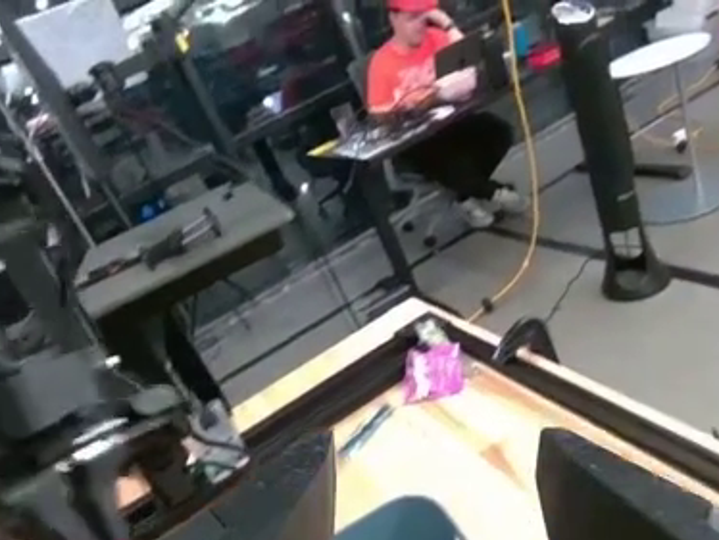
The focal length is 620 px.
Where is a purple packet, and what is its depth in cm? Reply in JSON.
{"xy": [433, 366], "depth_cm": 74.3}
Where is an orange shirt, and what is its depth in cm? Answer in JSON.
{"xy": [398, 70], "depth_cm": 298.5}
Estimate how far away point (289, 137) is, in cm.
351.5
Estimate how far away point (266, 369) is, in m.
2.927
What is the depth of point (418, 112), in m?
2.604
